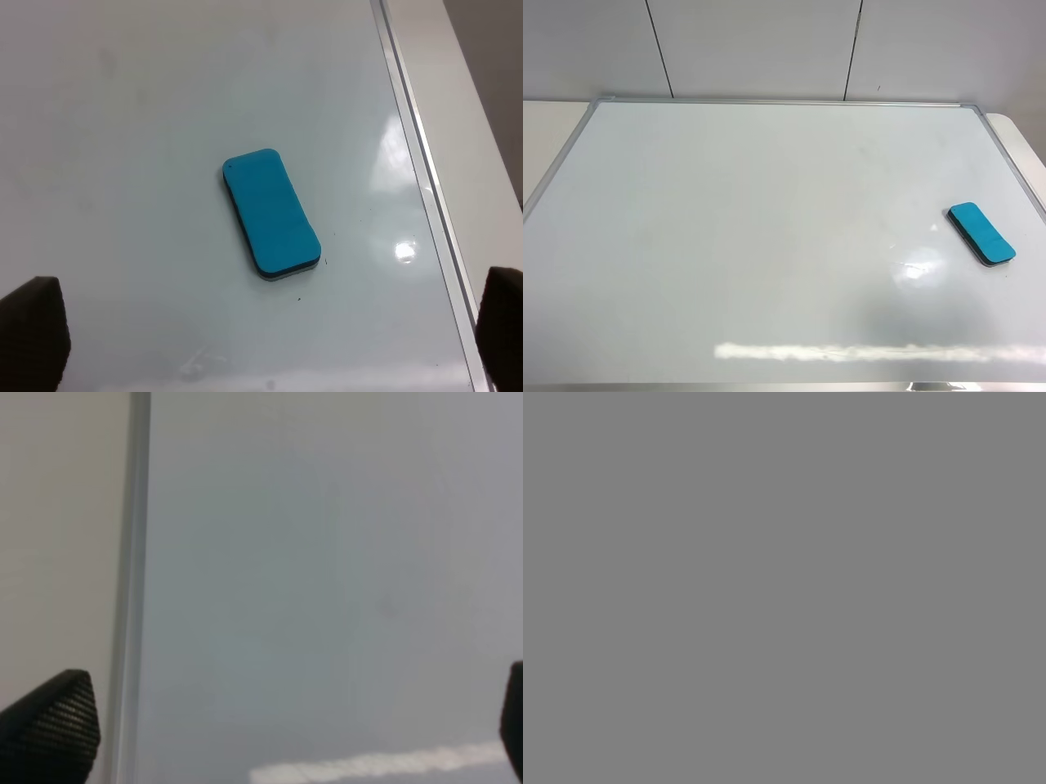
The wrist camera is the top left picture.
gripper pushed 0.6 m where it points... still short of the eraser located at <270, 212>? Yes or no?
No
